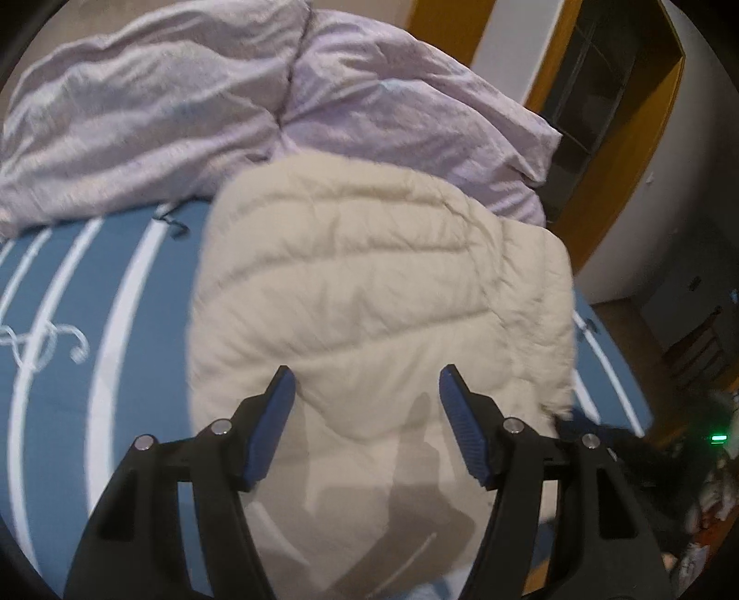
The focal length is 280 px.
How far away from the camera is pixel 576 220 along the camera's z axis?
124.9 cm

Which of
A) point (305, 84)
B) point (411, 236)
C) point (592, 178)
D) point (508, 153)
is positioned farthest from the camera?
point (592, 178)

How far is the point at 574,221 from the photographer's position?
126.1cm

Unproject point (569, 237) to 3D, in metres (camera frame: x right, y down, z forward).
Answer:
(1.159, -0.370, 1.311)

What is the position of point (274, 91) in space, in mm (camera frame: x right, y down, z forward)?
(-143, -321, 331)

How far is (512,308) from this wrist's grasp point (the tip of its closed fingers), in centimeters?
11.9

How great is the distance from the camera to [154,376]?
18.5 centimetres

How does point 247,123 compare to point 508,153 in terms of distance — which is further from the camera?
point 508,153

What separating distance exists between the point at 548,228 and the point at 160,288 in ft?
6.01

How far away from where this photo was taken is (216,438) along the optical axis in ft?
0.21

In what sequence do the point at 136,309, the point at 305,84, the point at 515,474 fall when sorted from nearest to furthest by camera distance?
the point at 515,474, the point at 136,309, the point at 305,84

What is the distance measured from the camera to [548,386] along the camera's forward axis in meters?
0.17

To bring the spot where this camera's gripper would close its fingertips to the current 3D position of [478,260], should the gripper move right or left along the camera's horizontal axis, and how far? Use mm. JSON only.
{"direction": "right", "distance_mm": 79}

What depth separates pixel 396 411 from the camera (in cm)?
13.2

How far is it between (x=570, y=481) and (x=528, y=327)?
0.15 meters

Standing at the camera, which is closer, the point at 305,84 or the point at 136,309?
the point at 136,309

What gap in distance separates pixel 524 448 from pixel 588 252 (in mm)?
1664

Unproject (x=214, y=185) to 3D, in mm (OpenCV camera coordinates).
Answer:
(-223, -169, 347)

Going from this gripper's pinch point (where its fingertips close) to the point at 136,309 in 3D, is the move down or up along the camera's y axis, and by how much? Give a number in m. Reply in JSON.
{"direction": "up", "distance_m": 0.027}

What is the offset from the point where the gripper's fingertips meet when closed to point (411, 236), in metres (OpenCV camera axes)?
(0.028, -0.076, 0.047)

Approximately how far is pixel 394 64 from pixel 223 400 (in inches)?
18.43

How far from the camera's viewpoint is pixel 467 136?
38.4cm

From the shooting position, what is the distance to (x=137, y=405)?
0.535 feet

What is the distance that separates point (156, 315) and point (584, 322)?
0.64 m

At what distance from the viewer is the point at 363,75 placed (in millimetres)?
318

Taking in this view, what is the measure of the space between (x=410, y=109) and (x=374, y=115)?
5.6cm

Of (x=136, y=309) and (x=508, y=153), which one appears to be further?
(x=508, y=153)
